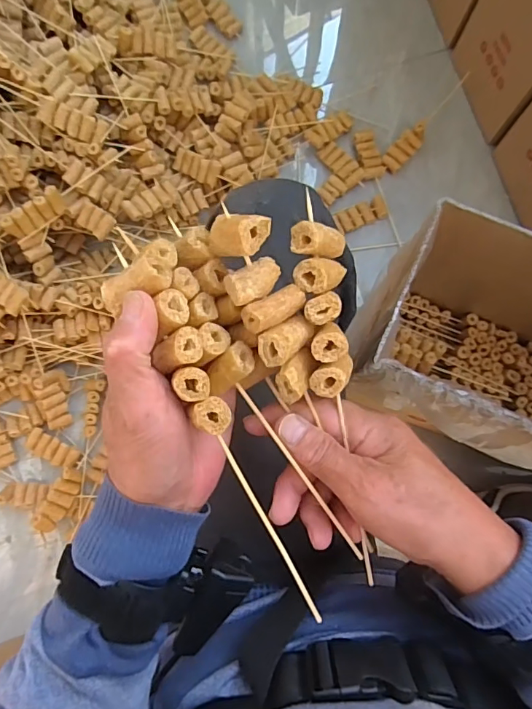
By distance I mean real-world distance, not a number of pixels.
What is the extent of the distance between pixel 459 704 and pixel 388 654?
0.044m

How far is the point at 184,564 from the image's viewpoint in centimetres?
28.6

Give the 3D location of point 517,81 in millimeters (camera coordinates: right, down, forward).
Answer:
(392, -426, 743)

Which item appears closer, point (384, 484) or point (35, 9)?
point (384, 484)

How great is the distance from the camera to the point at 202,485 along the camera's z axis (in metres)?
0.281

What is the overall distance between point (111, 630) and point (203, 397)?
140 millimetres

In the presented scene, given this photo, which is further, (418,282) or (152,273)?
(418,282)

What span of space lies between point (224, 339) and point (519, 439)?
0.369 meters

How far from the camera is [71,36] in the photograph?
77.6 centimetres

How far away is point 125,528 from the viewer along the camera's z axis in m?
0.256

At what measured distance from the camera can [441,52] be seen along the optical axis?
2.903ft

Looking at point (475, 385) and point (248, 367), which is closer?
point (248, 367)

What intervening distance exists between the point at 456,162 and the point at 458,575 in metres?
0.807

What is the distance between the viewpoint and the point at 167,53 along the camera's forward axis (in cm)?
83.0

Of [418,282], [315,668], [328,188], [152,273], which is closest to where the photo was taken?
[152,273]

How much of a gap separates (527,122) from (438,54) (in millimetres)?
249

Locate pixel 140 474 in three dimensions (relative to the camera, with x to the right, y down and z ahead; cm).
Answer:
(-6.4, 6.2, 24.5)

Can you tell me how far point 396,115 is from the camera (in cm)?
86.6

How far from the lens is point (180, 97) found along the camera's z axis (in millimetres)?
787

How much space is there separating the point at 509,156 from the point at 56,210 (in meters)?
0.744

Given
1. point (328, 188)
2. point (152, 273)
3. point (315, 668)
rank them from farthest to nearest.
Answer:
1. point (328, 188)
2. point (315, 668)
3. point (152, 273)

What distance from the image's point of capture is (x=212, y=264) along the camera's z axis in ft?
0.861

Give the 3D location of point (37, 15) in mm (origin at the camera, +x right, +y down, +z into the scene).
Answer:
(-359, -533, 751)
